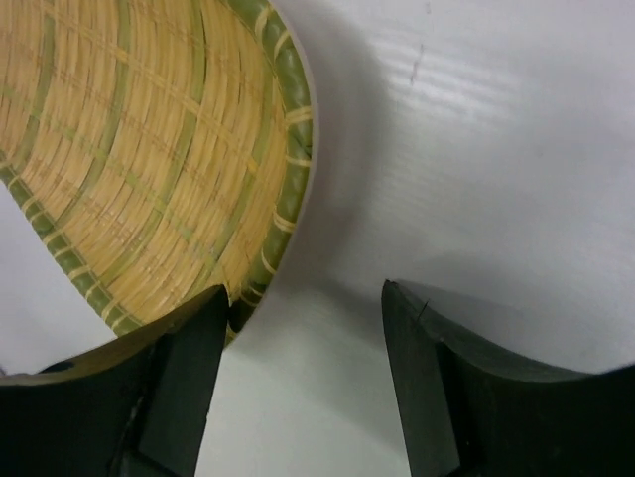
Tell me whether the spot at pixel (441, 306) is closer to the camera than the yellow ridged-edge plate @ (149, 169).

yes

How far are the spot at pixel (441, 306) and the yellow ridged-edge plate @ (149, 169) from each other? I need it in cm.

14.3

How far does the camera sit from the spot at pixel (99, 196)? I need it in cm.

19.9

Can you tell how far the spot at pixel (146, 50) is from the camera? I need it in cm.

16.9

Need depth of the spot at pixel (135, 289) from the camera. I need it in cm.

19.4

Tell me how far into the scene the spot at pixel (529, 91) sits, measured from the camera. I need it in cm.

11.3

